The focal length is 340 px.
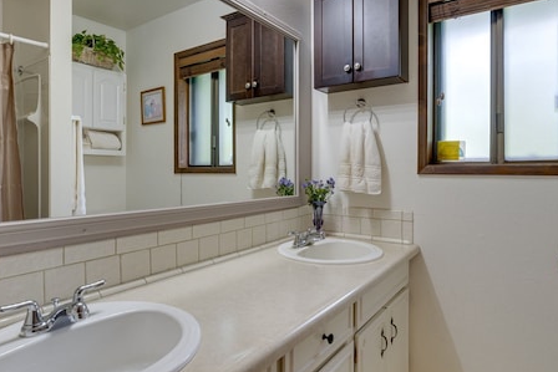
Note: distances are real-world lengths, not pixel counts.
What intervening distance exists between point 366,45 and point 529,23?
734mm

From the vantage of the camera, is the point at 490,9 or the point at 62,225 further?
the point at 490,9

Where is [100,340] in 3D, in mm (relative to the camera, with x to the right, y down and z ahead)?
(-450, 386, 856)

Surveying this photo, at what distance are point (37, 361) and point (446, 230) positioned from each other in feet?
5.62

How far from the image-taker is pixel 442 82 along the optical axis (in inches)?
72.0

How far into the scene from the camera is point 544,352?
158 cm

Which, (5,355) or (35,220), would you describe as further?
(35,220)

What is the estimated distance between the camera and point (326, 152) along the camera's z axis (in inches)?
82.7

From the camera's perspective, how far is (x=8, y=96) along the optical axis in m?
0.87

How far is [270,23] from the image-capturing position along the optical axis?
68.4 inches

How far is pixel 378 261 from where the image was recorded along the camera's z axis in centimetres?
151

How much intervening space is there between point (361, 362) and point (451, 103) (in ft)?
4.42

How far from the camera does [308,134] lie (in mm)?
2098

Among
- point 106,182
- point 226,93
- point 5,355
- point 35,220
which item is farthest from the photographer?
point 226,93

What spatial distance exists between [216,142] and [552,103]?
1.53 m

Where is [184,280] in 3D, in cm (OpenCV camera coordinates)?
(-33, 33, 121)

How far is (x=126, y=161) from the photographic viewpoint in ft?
3.87

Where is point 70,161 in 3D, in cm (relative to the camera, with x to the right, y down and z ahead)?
(-63, -8, 101)

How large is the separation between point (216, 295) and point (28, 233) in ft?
1.80

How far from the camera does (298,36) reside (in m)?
1.97

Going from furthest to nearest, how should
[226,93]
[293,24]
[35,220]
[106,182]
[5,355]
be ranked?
[293,24] > [226,93] > [106,182] > [35,220] > [5,355]

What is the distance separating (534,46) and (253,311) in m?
1.73

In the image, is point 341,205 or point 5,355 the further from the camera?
point 341,205
